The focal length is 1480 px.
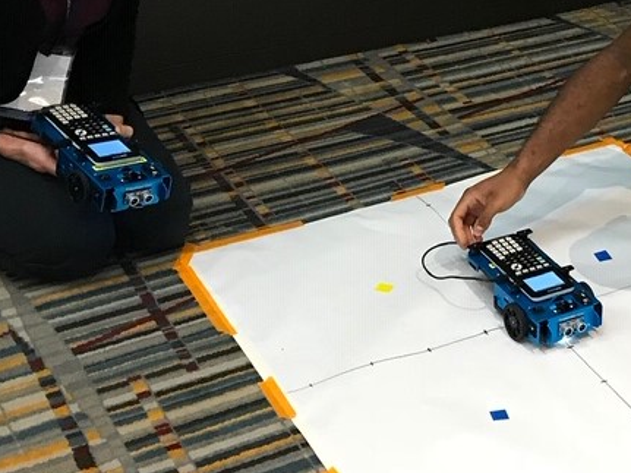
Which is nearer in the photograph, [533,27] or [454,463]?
[454,463]

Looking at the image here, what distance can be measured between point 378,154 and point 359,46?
1.62ft

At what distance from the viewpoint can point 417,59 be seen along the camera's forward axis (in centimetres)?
335

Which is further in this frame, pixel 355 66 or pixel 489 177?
pixel 355 66

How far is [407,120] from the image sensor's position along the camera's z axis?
10.1ft

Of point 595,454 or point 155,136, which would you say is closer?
point 595,454

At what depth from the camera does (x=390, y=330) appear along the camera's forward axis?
95.2 inches

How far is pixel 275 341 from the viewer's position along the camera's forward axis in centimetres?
242

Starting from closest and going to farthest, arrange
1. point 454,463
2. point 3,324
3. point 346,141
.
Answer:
point 454,463 → point 3,324 → point 346,141

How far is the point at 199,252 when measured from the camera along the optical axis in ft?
8.76

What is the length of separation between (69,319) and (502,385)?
2.41 feet

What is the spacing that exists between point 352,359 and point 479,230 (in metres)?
0.30

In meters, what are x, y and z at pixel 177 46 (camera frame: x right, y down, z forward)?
(-0.29, -0.41, 3.20)

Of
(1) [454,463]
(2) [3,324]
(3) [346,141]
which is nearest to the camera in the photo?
(1) [454,463]

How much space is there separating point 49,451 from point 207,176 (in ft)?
2.70

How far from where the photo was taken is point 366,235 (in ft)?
8.81

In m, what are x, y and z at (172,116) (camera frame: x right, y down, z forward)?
(-0.30, -0.25, 3.14)

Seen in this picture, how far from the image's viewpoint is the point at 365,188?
9.36ft

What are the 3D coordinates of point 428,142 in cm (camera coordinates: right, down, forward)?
(23, -19, 300)

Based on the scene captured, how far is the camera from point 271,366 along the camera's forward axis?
237 cm

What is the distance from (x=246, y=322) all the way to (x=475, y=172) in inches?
25.4

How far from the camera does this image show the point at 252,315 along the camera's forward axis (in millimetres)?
2489

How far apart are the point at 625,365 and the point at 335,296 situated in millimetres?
506
